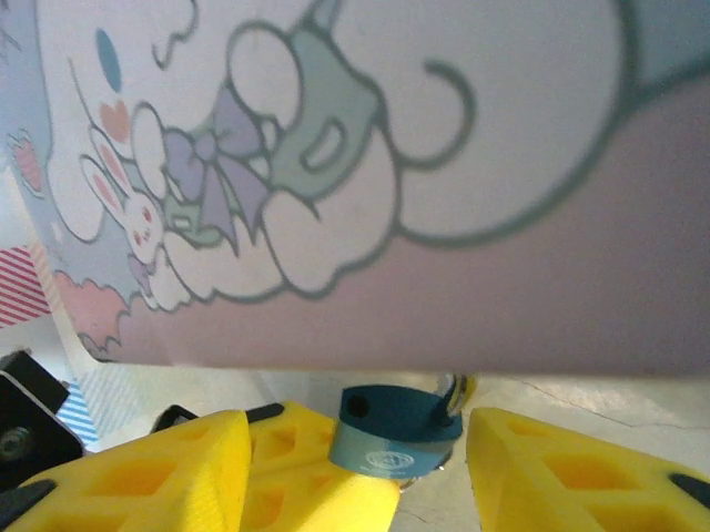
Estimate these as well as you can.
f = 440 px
<question>What's the 3D distance pixel <705, 408> to pixel <535, 460>, in m?</question>
<answer>0.049m</answer>
<question>What's the 3D distance pixel <364, 423> to pixel <263, 419>, in m?</question>
<answer>0.053m</answer>
<question>What's the 3D distance pixel <646, 416> to pixel <612, 449>, in m?</question>
<answer>0.036m</answer>
<question>Next: pixel <263, 419> or pixel <486, 469>, which is closer to the camera?</question>
<answer>Pixel <486, 469></answer>
<question>how much farther is pixel <364, 423> compared to pixel <535, 460>
Use m.</question>
<answer>0.027m</answer>
<question>Nearer to camera: pixel <646, 416>, or pixel <612, 449>?</question>
<answer>Pixel <612, 449></answer>
